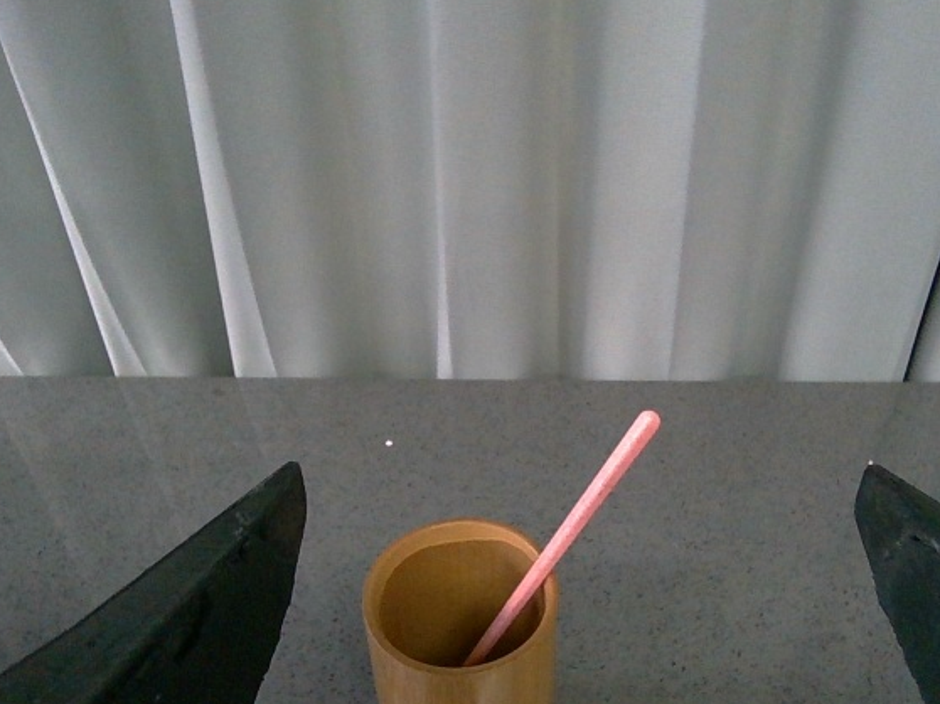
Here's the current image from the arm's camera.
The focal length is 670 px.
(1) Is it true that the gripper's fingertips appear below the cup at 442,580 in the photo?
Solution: No.
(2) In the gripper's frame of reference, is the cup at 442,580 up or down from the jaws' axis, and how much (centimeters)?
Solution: Go 19.0 centimeters down.
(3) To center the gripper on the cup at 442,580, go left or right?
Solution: Looks like left.
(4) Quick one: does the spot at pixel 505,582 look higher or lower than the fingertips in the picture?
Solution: In the picture, the spot at pixel 505,582 appears lower than the fingertips.
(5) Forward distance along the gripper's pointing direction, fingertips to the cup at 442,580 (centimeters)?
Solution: About 13.9 centimeters.
